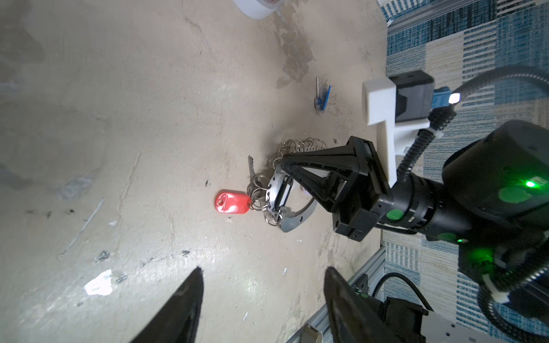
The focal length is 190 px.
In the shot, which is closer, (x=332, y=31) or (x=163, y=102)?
(x=163, y=102)

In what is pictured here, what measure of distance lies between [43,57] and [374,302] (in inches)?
24.64

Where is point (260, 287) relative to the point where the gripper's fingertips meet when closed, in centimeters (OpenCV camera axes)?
(-0.3, 10.2, 16.5)

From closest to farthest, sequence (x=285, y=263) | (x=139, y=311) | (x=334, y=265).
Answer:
1. (x=139, y=311)
2. (x=285, y=263)
3. (x=334, y=265)

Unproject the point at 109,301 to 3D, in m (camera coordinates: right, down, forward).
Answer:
(-0.118, 0.098, 0.147)

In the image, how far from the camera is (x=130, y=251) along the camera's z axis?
156mm

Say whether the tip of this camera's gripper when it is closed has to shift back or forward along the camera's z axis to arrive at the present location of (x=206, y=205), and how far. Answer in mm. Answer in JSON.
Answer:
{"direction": "forward", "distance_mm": 107}

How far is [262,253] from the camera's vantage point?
25.9cm

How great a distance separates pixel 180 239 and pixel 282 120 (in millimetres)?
193

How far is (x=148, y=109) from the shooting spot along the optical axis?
0.532 feet

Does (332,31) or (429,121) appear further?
(332,31)

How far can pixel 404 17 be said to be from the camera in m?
0.639

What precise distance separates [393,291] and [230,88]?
84.1 centimetres

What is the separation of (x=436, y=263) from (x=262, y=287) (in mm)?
654

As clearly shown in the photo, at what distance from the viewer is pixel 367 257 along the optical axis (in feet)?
1.849

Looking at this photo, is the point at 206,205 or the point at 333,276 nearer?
the point at 333,276

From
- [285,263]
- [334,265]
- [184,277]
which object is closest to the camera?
[184,277]

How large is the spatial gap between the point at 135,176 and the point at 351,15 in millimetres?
539

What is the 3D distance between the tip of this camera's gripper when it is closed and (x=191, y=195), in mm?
121

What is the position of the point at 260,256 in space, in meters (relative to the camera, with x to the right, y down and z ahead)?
(-0.004, 0.114, 0.257)

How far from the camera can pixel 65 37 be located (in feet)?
0.417

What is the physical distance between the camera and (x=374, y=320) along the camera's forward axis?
0.064 metres

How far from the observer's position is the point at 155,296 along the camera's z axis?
170 mm

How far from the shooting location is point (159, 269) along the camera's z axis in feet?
0.561

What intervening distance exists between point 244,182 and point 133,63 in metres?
0.150

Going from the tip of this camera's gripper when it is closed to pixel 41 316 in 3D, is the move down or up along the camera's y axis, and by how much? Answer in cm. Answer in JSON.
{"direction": "down", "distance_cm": 4.1}

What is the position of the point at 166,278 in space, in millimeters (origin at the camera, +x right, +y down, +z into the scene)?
(-88, 97, 175)
